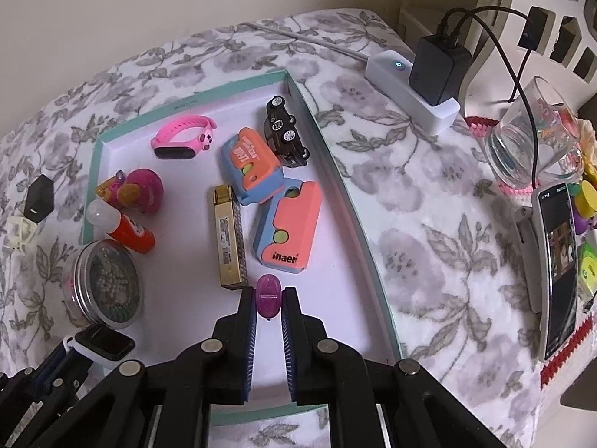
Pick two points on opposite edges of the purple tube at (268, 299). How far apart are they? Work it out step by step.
True size ≈ 2.1 cm
Endpoints: (268, 274), (268, 319)
Size in the image = 319 - 274 = 45 px
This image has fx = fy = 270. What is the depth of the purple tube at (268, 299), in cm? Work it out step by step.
Depth = focal length · true size / size in the image = 270 · 2.1 / 45 = 12.6 cm
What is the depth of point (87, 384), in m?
0.183
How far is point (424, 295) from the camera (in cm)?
17.9
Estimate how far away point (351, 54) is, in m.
0.292
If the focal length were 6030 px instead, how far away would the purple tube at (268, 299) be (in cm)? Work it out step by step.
Depth = focal length · true size / size in the image = 6030 · 2.1 / 45 = 281.4 cm
